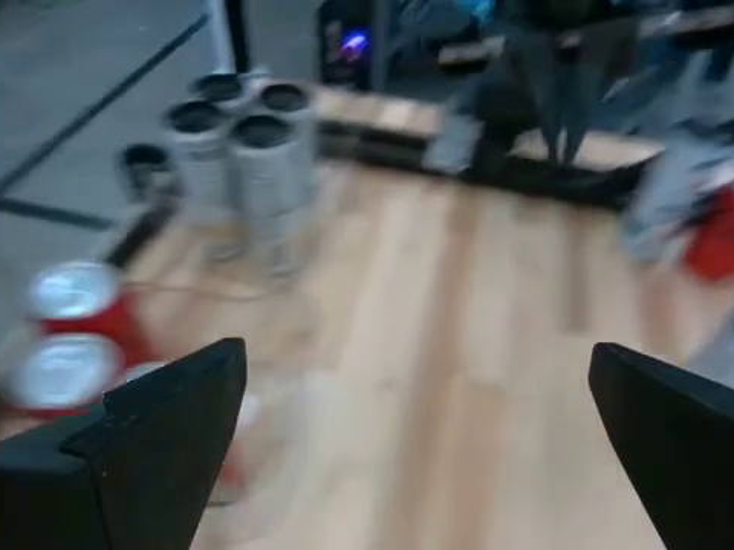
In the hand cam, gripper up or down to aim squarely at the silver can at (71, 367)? Down
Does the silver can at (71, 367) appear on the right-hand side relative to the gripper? No
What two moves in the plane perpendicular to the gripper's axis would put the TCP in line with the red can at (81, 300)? 21.3 cm left; 7.3 cm down
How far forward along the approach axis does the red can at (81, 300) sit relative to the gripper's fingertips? 21.5 cm
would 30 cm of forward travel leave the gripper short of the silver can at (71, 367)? No
